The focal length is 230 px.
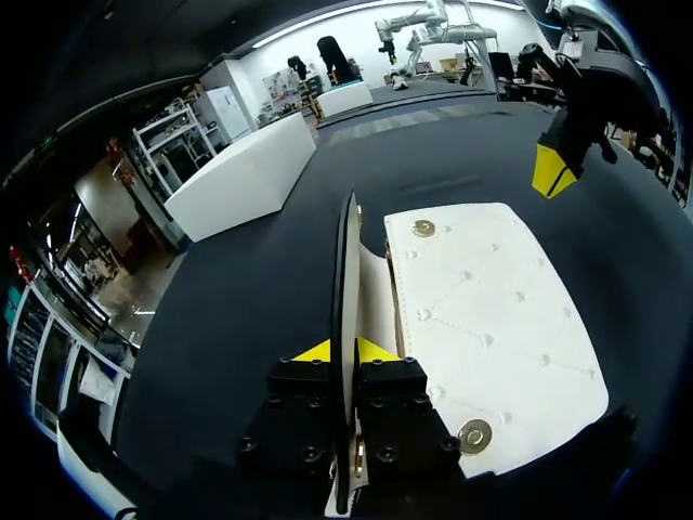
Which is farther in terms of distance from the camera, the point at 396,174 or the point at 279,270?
the point at 396,174

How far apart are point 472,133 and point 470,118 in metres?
0.170

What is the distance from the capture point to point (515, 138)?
387 millimetres

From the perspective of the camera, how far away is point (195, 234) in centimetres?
51.6

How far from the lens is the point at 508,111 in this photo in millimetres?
552

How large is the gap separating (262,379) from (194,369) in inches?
5.09

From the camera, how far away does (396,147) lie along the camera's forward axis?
1.667ft

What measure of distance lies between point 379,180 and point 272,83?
5.531 metres

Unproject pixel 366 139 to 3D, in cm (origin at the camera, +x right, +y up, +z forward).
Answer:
(6.2, 36.4, 63.3)

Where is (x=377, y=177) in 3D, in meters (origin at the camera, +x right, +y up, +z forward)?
(0.061, 0.158, 0.424)

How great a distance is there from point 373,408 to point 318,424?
1.9 centimetres

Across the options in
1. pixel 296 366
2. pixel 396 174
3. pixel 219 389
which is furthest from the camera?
pixel 396 174

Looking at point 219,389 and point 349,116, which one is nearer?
point 219,389

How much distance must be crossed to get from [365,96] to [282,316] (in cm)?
145.7

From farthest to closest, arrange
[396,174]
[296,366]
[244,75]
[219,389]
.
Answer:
[244,75]
[396,174]
[219,389]
[296,366]

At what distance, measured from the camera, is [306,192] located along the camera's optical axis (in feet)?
1.582

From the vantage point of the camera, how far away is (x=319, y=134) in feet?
3.446

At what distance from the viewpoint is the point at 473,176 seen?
0.328 meters

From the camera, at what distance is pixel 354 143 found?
63.2 centimetres

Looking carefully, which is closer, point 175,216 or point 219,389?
point 219,389

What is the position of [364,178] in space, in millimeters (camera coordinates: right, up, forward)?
(36, 160, 437)

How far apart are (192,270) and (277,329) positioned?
13.25 inches

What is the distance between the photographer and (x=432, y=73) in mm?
3374
